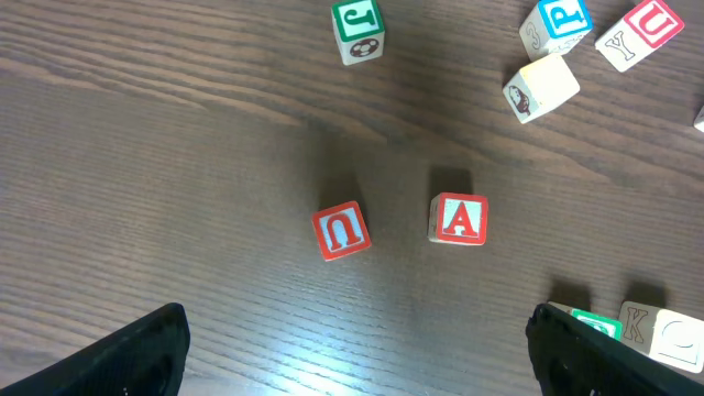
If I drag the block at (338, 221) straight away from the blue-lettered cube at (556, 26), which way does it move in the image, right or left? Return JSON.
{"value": "left"}
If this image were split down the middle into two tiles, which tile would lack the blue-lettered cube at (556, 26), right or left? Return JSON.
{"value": "left"}
